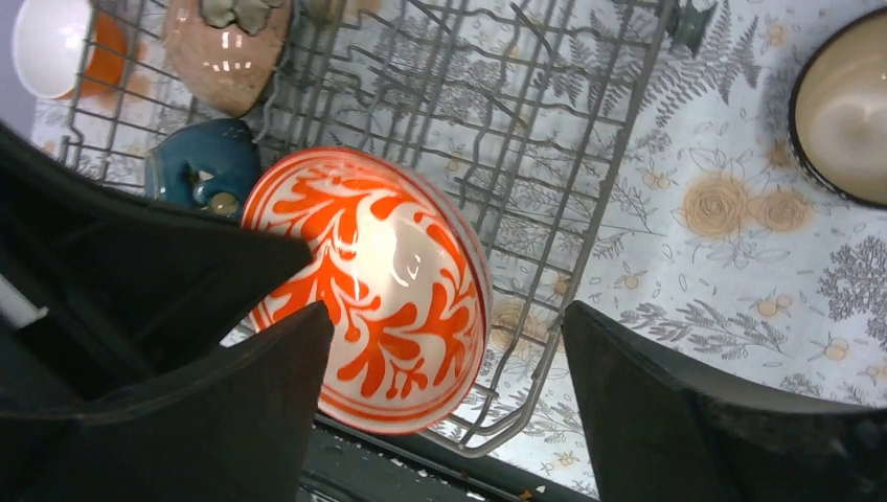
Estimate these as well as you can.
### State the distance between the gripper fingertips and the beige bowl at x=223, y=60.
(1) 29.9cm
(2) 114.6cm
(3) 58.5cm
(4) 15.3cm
(1) 29.9cm

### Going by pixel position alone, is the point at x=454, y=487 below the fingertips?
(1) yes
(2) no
(1) yes

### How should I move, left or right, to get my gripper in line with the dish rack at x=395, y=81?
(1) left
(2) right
(1) left

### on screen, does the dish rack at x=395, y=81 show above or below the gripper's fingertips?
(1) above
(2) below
(1) above

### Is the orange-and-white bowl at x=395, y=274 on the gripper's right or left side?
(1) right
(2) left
(2) left

